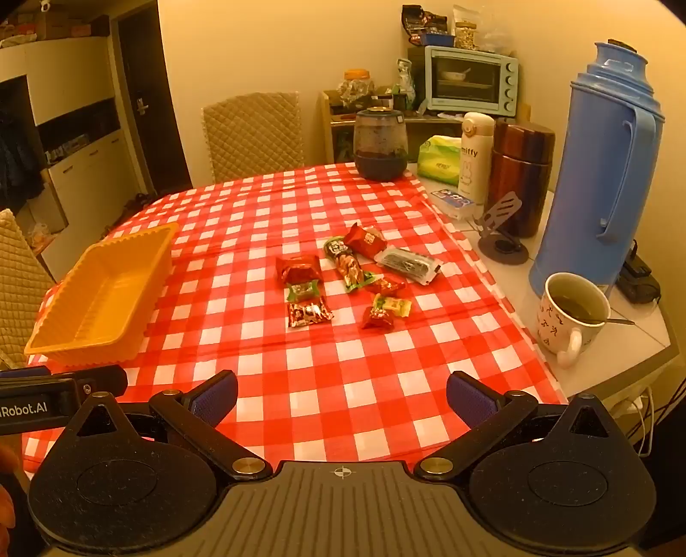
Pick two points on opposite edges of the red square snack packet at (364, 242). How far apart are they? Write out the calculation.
True span: about 5.4 cm
Edges: (348, 233), (379, 251)
Span in pixels = sqrt((379 - 348)^2 + (251 - 233)^2) = 36 px
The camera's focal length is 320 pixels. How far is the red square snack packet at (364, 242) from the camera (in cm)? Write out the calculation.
Depth = focal length * true span / span in pixels = 320 * 5.4 / 36 = 48.0 cm
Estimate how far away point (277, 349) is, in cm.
35.6
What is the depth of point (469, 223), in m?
0.547
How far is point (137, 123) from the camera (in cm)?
248.1
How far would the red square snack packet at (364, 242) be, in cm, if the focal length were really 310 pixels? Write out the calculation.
Depth = focal length * true span / span in pixels = 310 * 5.4 / 36 = 46.5 cm
